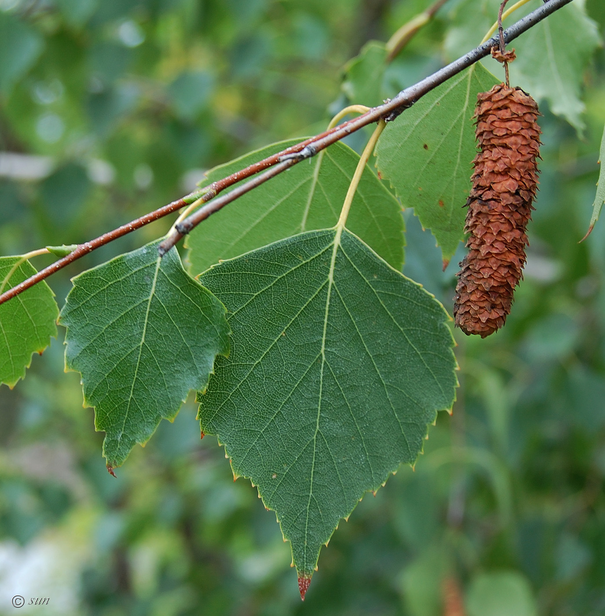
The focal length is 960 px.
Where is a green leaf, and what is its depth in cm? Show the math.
Pixel: (325, 379)
Edge pixels: (303, 588), (335, 231)
Size in the image = √((335 − 303)² + (588 − 231)²) = 358 px
True size ≈ 4.4 cm
Distance = focal length × true size / size in the image = 960 × 4.4 / 358 = 11.8 cm
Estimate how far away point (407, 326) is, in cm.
11.8
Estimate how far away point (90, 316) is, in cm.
11.4
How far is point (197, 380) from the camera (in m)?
0.113
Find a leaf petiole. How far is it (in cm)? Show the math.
Pixel: (358, 174)
Edge pixels: (338, 229), (381, 118)
Size in the image = √((381 − 338)² + (229 − 118)²) = 119 px
True size ≈ 1.5 cm
Distance = focal length × true size / size in the image = 960 × 1.5 / 119 = 12.1 cm
